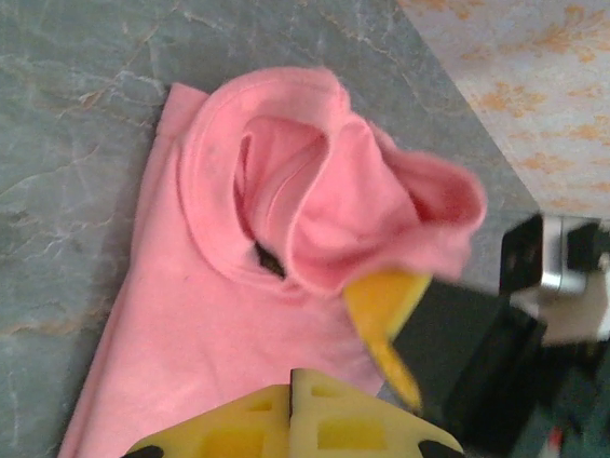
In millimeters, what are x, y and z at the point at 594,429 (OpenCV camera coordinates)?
(101, 70, 150)

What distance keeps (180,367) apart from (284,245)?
0.076m

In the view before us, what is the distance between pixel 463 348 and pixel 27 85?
0.634 ft

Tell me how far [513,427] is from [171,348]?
0.142m

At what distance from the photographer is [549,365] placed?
0.577ft

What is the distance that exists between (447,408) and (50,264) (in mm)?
165

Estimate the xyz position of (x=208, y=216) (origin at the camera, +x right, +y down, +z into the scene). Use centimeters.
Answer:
(-4.3, -0.5, 18.6)

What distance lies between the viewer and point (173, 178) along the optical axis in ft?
0.583

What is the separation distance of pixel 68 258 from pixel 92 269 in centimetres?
1.1

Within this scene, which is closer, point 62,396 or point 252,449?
point 252,449

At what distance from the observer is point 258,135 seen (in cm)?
18.2

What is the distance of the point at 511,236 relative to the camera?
0.244 meters

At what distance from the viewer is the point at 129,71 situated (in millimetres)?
169

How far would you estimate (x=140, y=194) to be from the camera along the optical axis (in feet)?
0.587

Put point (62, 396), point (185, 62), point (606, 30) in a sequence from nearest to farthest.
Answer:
point (62, 396)
point (185, 62)
point (606, 30)

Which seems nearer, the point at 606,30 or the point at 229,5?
the point at 229,5

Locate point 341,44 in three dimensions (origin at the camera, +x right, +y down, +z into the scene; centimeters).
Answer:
(2.2, -11.3, 26.2)

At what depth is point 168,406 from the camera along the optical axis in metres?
0.189

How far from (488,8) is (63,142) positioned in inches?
10.81

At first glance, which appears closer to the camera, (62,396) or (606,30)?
(62,396)

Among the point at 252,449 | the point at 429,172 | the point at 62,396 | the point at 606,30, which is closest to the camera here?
the point at 252,449

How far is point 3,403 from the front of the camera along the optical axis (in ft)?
0.492

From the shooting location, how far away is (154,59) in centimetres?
17.7
